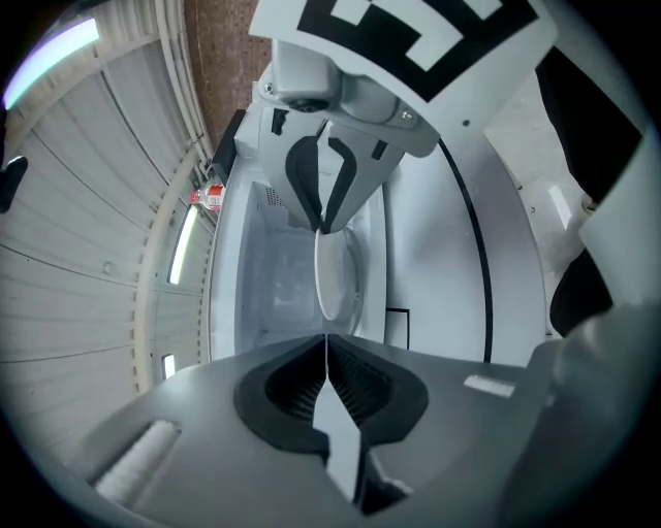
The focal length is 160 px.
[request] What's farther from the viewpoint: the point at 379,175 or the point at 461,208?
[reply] Farther: the point at 461,208
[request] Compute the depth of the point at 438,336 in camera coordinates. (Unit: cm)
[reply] Depth: 15.3 cm.
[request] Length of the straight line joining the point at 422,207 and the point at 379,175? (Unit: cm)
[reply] Straight line: 12.2 cm.
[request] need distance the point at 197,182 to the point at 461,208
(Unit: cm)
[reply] Close to 352.6 cm.
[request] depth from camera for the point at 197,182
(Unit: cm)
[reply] The point at 197,182 sits about 217.2 cm away.
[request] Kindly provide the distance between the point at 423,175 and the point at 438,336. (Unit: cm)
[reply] Somewhere around 21.0 cm.
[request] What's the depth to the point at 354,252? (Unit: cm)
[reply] About 26.4 cm.
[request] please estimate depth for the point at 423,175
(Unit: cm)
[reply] The camera is 18.1 cm from the point at 423,175.
